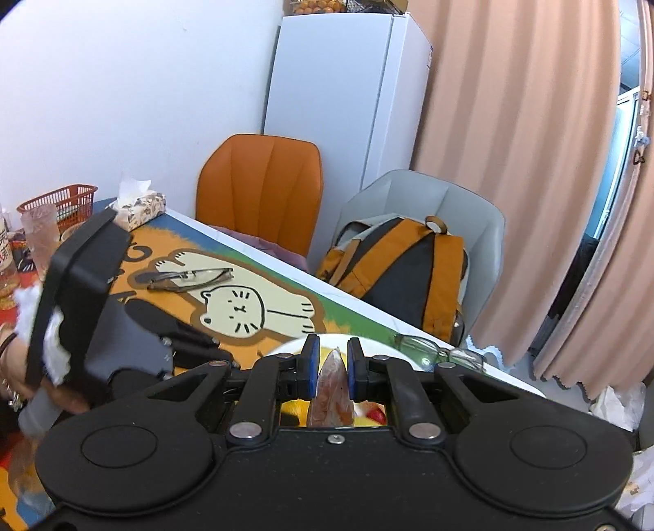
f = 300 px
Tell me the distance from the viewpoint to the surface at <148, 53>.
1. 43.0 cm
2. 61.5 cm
2.
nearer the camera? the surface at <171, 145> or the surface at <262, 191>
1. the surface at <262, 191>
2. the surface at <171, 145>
2.
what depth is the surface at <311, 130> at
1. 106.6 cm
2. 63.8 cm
1.
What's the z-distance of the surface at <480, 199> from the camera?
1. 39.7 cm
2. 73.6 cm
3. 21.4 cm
2.
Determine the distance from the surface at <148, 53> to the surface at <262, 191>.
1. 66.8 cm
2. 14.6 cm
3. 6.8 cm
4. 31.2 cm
1.
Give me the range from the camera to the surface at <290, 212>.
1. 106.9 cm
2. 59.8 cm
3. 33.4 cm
1.
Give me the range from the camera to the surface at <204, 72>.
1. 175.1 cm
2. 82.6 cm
2.
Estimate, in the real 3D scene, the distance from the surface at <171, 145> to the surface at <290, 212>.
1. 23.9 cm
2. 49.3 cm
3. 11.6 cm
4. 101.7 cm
2.
